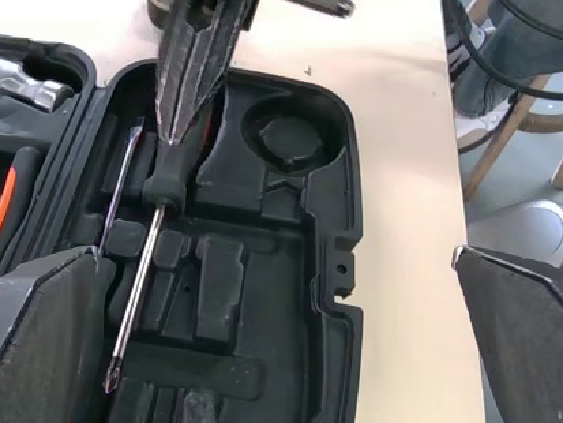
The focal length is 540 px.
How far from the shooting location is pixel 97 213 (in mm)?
248

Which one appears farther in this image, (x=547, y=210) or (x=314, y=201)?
(x=547, y=210)

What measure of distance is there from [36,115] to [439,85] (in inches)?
9.66

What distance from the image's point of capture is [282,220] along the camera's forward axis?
266 millimetres

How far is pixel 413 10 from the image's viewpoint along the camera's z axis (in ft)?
1.313

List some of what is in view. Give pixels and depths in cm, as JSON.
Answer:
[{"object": "screwdriver", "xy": [137, 276], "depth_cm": 23.0}]

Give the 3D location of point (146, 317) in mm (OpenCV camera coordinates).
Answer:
(-57, 45, 224)

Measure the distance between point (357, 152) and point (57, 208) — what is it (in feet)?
0.495

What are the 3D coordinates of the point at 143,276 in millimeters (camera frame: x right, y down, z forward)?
(-60, 28, 230)

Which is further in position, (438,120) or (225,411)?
(438,120)

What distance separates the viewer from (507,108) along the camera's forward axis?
109.9cm

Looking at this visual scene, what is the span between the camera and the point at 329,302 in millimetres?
234

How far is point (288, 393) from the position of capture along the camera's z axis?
0.222m

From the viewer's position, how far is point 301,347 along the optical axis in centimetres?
23.3

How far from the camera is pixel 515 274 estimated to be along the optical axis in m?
0.087

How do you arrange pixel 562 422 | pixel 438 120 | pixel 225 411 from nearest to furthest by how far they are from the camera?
pixel 562 422 → pixel 225 411 → pixel 438 120

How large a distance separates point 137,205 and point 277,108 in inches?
3.95
